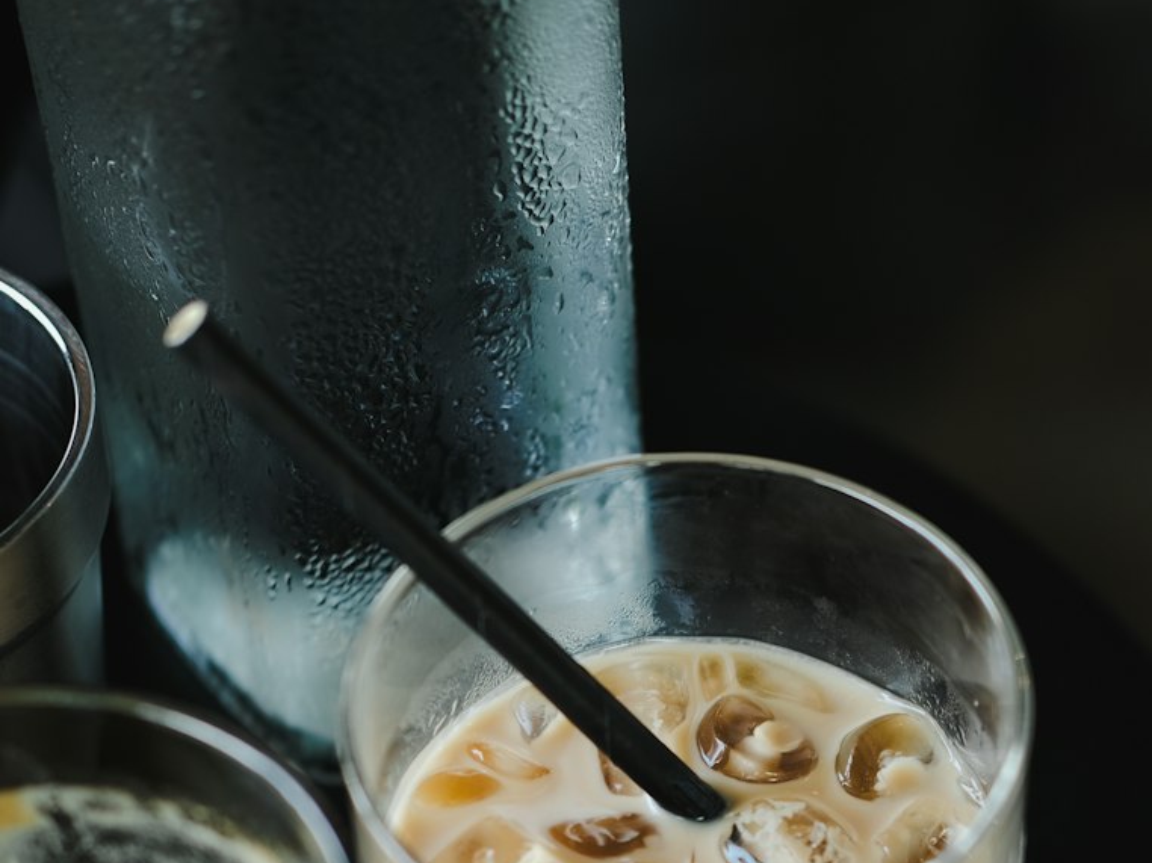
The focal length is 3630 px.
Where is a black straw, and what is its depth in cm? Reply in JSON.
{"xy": [445, 570], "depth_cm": 44.8}
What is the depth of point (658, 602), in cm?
51.8
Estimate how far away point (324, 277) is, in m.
0.503
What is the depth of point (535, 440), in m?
0.543
